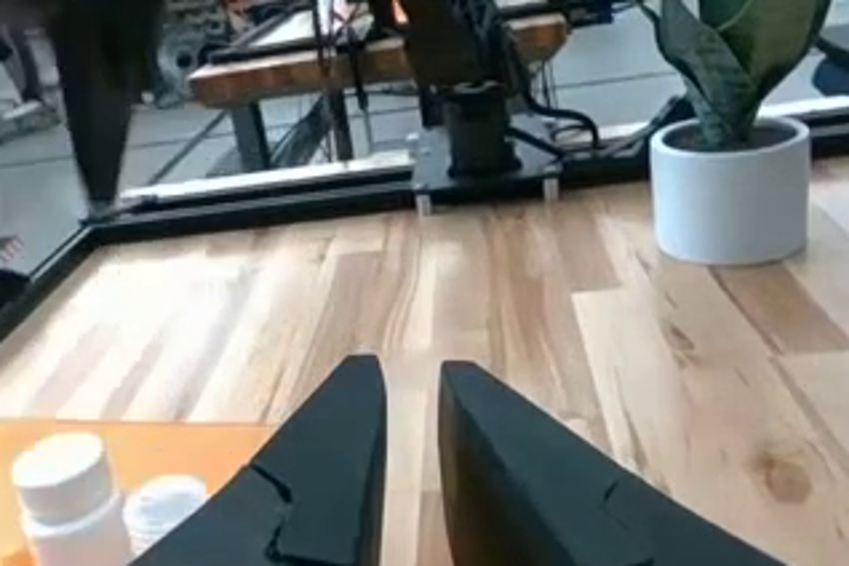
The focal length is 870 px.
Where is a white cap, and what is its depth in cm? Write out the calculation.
Location: (62, 479)
Edge pixels: (20, 493), (106, 464)
Size in pixels = √((106 - 20)² + (493 - 464)²) = 91 px
True size ≈ 3.4 cm
Distance from the camera = focal length · true size / size in pixels = 870 · 3.4 / 91 = 32.5 cm
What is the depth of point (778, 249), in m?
0.558
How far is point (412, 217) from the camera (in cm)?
78.3
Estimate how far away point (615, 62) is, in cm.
333.1
